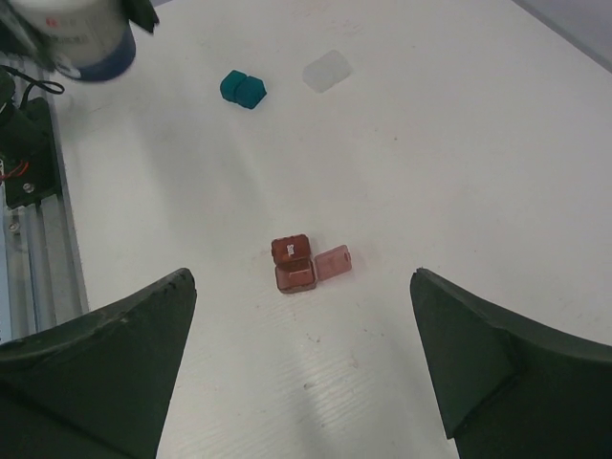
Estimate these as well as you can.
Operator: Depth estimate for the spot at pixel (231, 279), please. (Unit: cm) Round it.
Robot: Around 41 centimetres
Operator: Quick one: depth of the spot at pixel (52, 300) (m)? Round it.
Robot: Around 0.42 metres
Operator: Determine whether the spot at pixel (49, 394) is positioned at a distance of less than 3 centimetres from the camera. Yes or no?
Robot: No
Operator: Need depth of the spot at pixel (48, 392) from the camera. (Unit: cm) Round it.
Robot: Around 6 centimetres
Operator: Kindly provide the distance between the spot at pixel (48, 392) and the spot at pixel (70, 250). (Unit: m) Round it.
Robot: Around 0.46 metres
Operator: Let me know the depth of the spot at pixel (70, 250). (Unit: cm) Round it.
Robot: Around 45 centimetres
